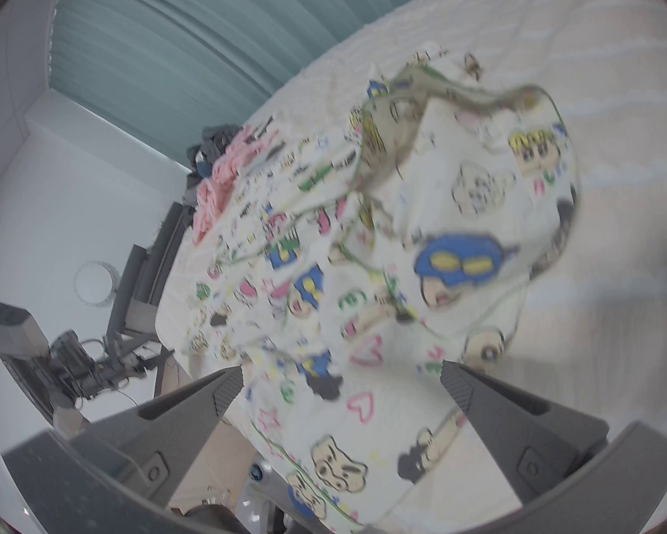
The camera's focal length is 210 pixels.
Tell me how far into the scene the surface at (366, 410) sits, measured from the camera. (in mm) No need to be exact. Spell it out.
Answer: one hundred twenty-eight millimetres
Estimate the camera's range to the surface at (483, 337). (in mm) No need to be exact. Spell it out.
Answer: ninety-nine millimetres
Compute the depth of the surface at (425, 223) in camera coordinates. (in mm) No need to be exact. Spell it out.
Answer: one hundred thirty-eight millimetres
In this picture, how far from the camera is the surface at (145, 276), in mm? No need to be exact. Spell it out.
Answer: one thousand eight hundred forty-seven millimetres
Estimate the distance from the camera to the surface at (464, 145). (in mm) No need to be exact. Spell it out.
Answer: one hundred thirty-one millimetres
